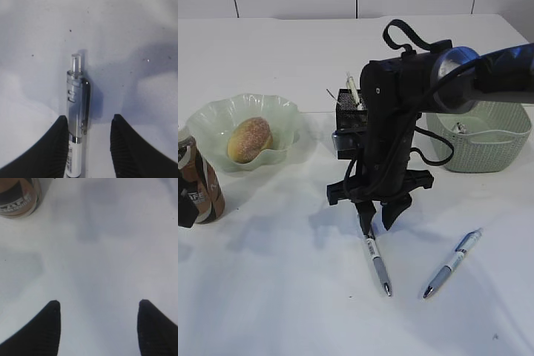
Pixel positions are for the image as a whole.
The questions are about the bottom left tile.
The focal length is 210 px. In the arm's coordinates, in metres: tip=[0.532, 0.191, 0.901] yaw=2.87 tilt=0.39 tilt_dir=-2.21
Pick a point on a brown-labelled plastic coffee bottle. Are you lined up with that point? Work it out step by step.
Brown-labelled plastic coffee bottle: pixel (1, 188)
Where the gripper would land: (82, 286)
Gap right in the picture ≈ -0.063 m
Gap up in the picture ≈ 0.079 m
Picture right, in the arm's axes = (cos(yaw), sin(yaw)) = (cos(2.87), sin(2.87)) = (-0.963, 0.268)
Picture up, in the arm's axes = (-sin(yaw), cos(yaw)) = (-0.268, -0.963)
Move = gap right * picture right + gap up * picture up = -0.063 * (-0.963, 0.268) + 0.079 * (-0.268, -0.963) = (0.039, -0.093) m
Target = tip + move = (0.532, 0.191) + (0.039, -0.093) = (0.571, 0.098) m
Length of the move = sqrt(0.039^2 + (-0.093)^2) = 0.101 m
Lined up (within 0.02 m)? 0.101 >= 0.02, so no
